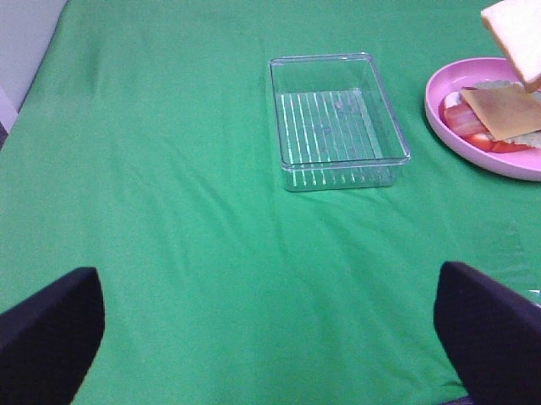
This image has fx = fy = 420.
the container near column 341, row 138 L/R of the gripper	Right.
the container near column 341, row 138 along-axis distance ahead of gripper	39 centimeters.
